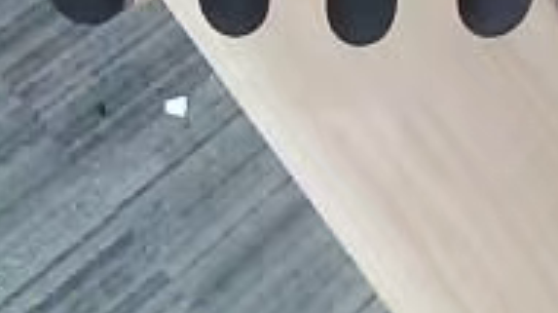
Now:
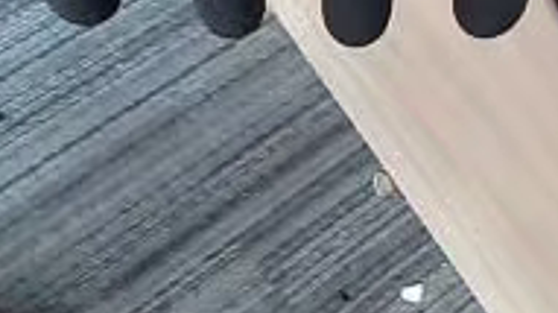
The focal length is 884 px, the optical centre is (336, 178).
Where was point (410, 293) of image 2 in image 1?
[174, 106]
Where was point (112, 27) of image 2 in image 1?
out of view
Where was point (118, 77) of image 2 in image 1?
out of view
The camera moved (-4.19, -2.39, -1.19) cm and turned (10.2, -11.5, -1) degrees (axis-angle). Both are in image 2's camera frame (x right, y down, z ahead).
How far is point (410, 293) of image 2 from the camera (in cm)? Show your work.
In image 1: (174, 106)
Lens distortion: small
Without the rotation = (174, 106) rotated by (-10.2, 11.5, 1) degrees = (353, 263)
Shift in x = 353 - 410 = -57 px
Pixels from centre = 353 - 336 = 17 px
Depth = (focal length * move right - pixels from centre * move ahead) / shift = (884 * (-4.19) - 17 * (-1.19)) / (-57) = (-3703.96 - (-20.23)) / (-57) = -3683.73 / (-57) = 64.6 cm
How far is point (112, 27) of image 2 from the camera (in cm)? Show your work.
In image 1: out of view, so can't triangulate
Depth: about 62.6 cm
